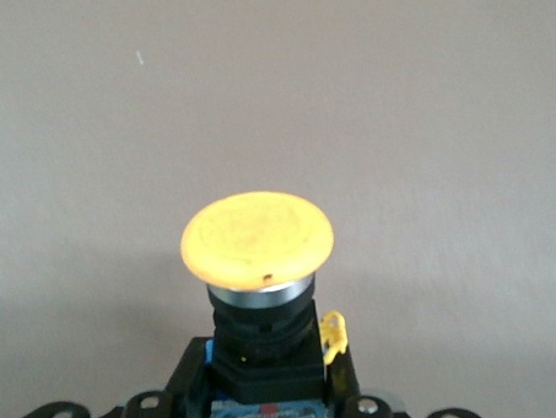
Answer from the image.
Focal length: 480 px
Where along the depth axis is the cap @ 257,237, counting from the camera in inches? Leave out the unit.
4.6
Pixel 76,366 or pixel 260,16: which one is nearer the camera?
pixel 76,366
What is the distance between the camera and pixel 15,11 in inches? Leave out the unit.
10.4
Does the camera see pixel 15,55 from a shorter distance than pixel 172,392?
No
